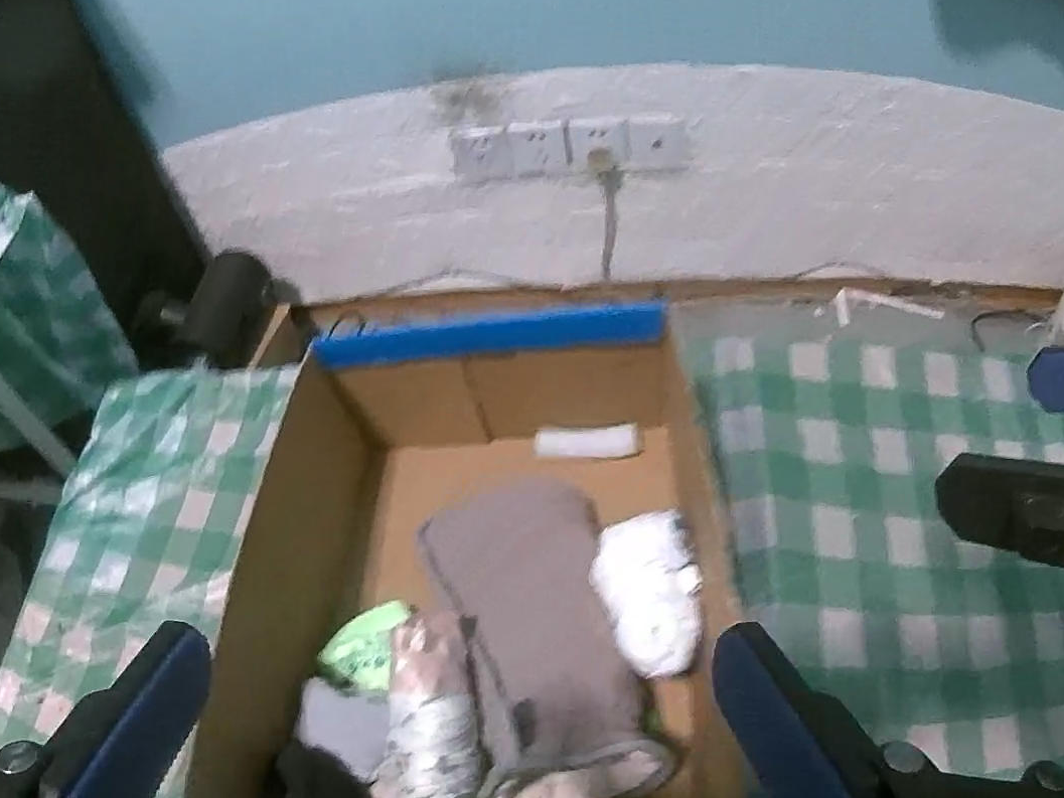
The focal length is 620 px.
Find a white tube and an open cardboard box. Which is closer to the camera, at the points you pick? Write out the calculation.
White tube: pixel (589, 442), depth ≈ 40.7 cm
Open cardboard box: pixel (302, 535), depth ≈ 35.3 cm
Comparison: 35.3 < 40.7
Closer: open cardboard box
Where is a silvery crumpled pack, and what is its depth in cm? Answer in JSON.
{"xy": [433, 737], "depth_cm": 26.4}
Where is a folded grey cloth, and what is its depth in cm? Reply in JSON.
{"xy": [523, 596], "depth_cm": 32.5}
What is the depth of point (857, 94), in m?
0.630
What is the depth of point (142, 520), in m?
0.469
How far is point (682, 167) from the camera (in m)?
0.802
